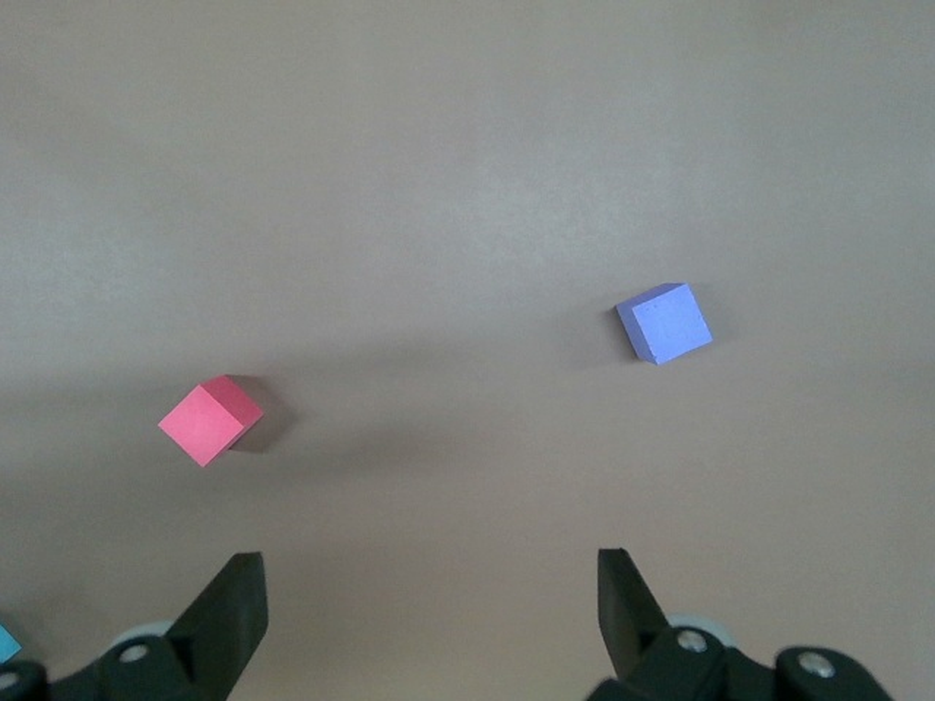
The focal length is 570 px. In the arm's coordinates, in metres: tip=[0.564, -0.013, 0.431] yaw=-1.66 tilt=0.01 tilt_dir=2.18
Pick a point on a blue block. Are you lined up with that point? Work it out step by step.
Blue block: pixel (663, 322)
Spot straight below the gripper: (459, 359)
Error right in the image: about 0.192 m
Error up in the image: about 0.041 m
Image right, in the arm's axes = (cos(yaw), sin(yaw)) = (cos(-1.66), sin(-1.66)) = (-0.089, -0.996)
Image up, in the arm's axes = (-sin(yaw), cos(yaw)) = (0.996, -0.089)
Move = error right * image right + error up * image up = 0.192 * (-0.089, -0.996) + 0.041 * (0.996, -0.089) = (0.024, -0.195) m
Goal = tip + move = (0.564, -0.013) + (0.024, -0.195) = (0.588, -0.208) m
Length of the move = sqrt(0.024^2 + (-0.195)^2) = 0.196 m
Lined up (within 0.02 m)? 0.196 >= 0.02, so no
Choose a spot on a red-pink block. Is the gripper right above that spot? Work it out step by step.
Red-pink block: pixel (215, 415)
Spot straight below the gripper: (459, 359)
Error right in the image: about -0.233 m
Error up in the image: about -0.043 m
Image right, in the arm's axes = (cos(yaw), sin(yaw)) = (cos(-1.66), sin(-1.66)) = (-0.089, -0.996)
Image up, in the arm's axes = (-sin(yaw), cos(yaw)) = (0.996, -0.089)
Move = error right * image right + error up * image up = -0.233 * (-0.089, -0.996) + (-0.043) * (0.996, -0.089) = (-0.022, 0.236) m
Goal = tip + move = (0.564, -0.013) + (-0.022, 0.236) = (0.542, 0.223) m
Length of the move = sqrt((-0.022)^2 + 0.236^2) = 0.237 m
Lined up (within 0.02 m)? 0.237 >= 0.02, so no
